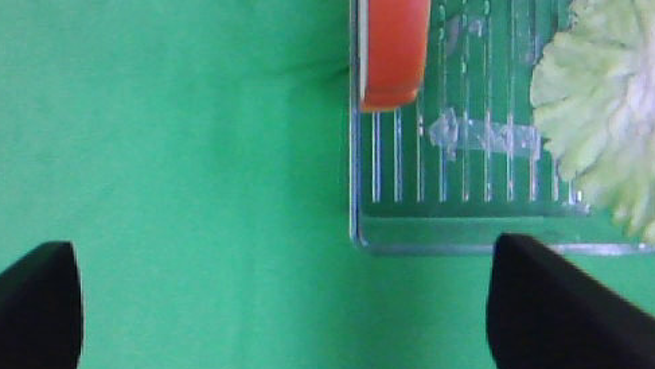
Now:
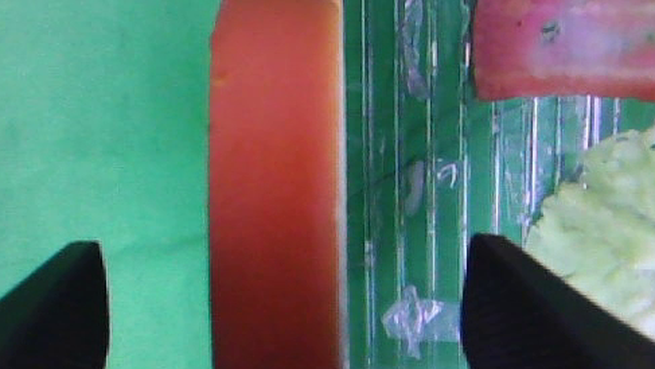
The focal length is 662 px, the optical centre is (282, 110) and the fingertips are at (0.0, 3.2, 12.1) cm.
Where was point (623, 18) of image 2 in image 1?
out of view
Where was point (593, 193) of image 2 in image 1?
[578, 34]
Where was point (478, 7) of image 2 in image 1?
out of view
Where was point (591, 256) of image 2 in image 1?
[579, 81]
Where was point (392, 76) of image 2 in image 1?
out of view
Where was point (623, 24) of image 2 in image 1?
out of view
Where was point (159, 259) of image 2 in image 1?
[270, 81]
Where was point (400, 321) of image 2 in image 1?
[441, 132]
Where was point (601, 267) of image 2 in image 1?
[586, 87]
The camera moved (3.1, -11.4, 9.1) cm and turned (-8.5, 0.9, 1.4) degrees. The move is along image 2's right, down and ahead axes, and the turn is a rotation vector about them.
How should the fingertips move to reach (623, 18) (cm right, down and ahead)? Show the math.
Match in image 1: out of view, so can't triangulate
Depth ~ 21.4 cm
Right of the camera = (x - centre x) * depth / focal length = (623 - 282) * 21.4 / 662 = 11.0 cm
Down from the camera = (y - centre y) * depth / focal length = (18 - 110) * 21.4 / 662 = -3.0 cm
Offset = (right, down, depth) - fingertips = (11.0, -3.0, 21.4) - (0.0, 3.2, 12.1) = (11.0, -6.2, 9.3) cm
Between the fingers? no
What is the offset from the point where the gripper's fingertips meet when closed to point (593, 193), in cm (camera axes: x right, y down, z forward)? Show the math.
Match in image 1: (578, 34)
Lens distortion: small
With the camera's turn undone = (578, 34) rotated by (8.5, -0.9, -1.4) degrees = (571, -74)
Disparity in y = -74 - 193 = -267 px
Pixels from centre = -74 - 110 = -184 px
Depth = (focal length * move down - pixels from centre * move ahead) / disparity = (662 * (-11.4) - (-184) * 9.1) / (-267) = (-7546.8 - (-1674.4)) / (-267) = -5872.4 / (-267) = 22.0 cm
Right of the camera = (x - centre x) * depth / focal length = (593 - 282) * 22.0 / 662 = 10.3 cm
Down from the camera = (y - centre y) * depth / focal length = (193 - 110) * 22.0 / 662 = 2.8 cm
Offset = (right, down, depth) - fingertips = (10.3, 2.8, 22.0) - (0.0, 3.2, 12.1) = (10.3, -0.4, 9.9) cm
Between the fingers? no
